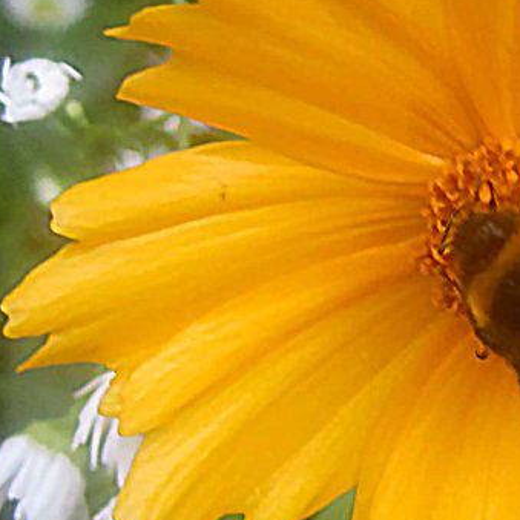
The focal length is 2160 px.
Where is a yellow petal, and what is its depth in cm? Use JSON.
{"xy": [315, 52], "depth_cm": 11.8}
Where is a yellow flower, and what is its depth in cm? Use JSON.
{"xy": [388, 287], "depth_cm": 13.4}
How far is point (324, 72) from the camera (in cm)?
12.0
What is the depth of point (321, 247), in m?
0.13
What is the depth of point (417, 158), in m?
0.13
